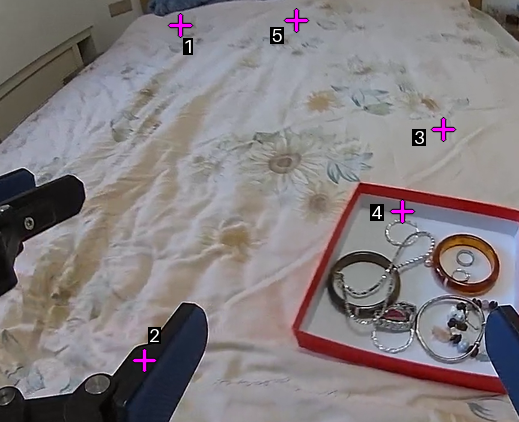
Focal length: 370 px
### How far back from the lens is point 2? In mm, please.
It's about 86 mm away.

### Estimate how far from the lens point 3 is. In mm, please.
527 mm, roughly.

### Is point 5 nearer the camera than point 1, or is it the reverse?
Point 5 is nearer.

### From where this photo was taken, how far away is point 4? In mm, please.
Estimated at 421 mm.

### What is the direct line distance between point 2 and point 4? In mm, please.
Approximately 392 mm.

